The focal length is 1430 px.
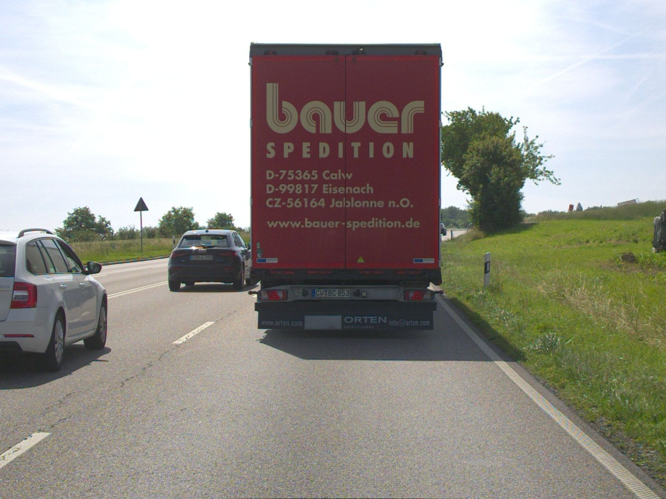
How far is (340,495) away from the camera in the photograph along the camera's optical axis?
8.04 meters

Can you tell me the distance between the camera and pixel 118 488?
840 centimetres

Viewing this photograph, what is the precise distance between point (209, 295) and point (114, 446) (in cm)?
2090

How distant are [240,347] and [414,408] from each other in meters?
6.13

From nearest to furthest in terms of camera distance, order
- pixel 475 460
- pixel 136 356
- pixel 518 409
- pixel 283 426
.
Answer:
pixel 475 460
pixel 283 426
pixel 518 409
pixel 136 356

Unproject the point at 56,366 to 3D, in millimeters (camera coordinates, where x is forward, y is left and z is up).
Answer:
(14128, 2735, -1153)

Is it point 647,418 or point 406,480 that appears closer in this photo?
point 406,480

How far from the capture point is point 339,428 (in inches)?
420

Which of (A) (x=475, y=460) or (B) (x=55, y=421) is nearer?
(A) (x=475, y=460)

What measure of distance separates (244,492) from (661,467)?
110 inches

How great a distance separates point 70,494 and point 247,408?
375cm

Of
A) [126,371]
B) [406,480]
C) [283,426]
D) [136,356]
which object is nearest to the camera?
[406,480]

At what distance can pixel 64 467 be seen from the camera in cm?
900

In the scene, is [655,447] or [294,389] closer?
[655,447]

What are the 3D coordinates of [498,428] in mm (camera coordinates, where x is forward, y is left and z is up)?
(10712, -1243, -1338)

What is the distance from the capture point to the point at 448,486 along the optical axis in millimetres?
8353

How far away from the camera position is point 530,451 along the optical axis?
9.66 meters

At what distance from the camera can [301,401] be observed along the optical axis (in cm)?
1245

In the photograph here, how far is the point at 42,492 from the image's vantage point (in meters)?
8.16

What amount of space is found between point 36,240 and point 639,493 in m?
7.84

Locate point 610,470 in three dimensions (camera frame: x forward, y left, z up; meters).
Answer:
(8.88, -1.72, -1.37)

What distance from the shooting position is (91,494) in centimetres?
813

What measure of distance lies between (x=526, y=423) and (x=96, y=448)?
3356mm
